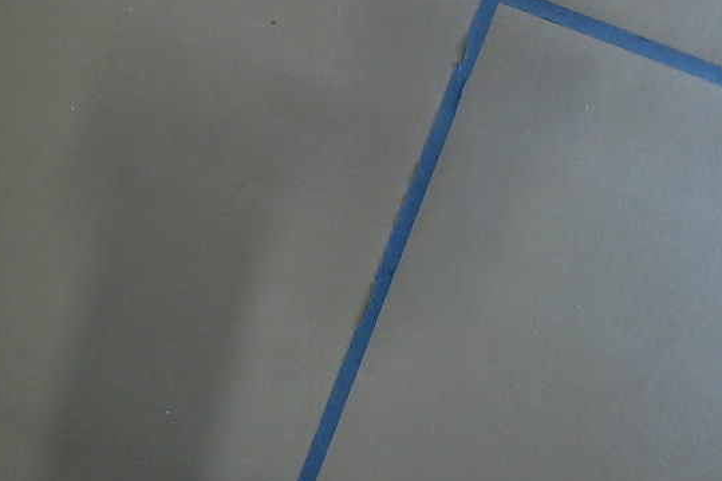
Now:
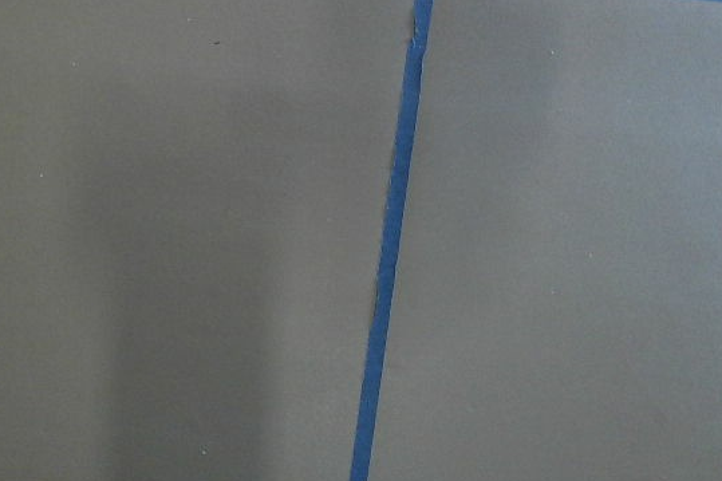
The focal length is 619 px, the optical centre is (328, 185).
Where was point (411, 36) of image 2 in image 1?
[459, 61]
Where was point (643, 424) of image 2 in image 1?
[590, 475]
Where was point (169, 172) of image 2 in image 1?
[198, 134]
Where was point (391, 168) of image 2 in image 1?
[411, 180]
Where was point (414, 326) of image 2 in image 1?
[397, 335]
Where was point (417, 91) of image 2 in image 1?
[452, 114]
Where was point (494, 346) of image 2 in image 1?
[469, 371]
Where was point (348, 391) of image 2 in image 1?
[320, 384]
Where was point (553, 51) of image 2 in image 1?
[588, 106]
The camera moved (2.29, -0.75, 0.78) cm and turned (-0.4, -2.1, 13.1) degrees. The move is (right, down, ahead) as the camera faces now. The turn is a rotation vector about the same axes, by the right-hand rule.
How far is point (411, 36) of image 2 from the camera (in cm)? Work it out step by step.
Match in image 1: (459, 61)
Lens distortion: small
Corrected for the turn = (459, 61) rotated by (0.4, 2.1, -13.1) degrees = (450, 26)
Shift in x = 450 - 411 = 39 px
Pixels from centre = 450 - 328 = 122 px
Depth = (focal length · move right - pixels from centre · move ahead) / shift = (619 · 2.29 - 122 · 0.78) / 39 = (1417.51 - 95.16) / 39 = 1322.35 / 39 = 33.9 cm
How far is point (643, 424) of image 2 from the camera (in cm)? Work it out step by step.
Match in image 1: (590, 475)
Lens distortion: small
Corrected for the turn = (590, 475) rotated by (0.4, 2.1, -13.1) degrees = (676, 405)
Shift in x = 676 - 643 = 33 px
Pixels from centre = 676 - 328 = 348 px
Depth = (focal length · move right - pixels from centre · move ahead) / shift = (619 · 2.29 - 348 · 0.78) / 33 = (1417.51 - 271.44) / 33 = 1146.07 / 33 = 34.7 cm
